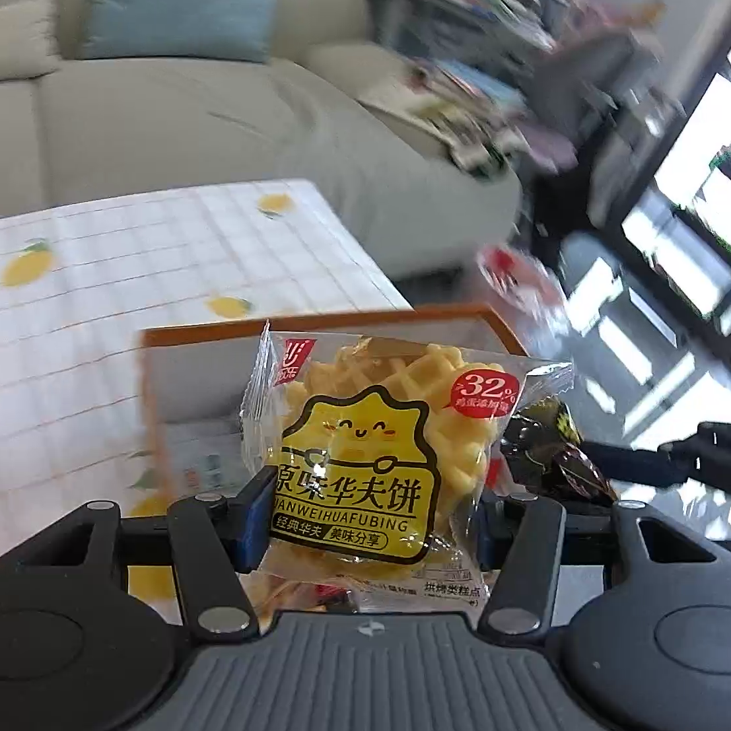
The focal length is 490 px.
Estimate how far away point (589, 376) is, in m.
1.897
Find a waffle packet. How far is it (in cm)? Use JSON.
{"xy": [375, 448], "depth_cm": 12.2}
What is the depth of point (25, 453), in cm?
29.2
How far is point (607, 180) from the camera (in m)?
1.167
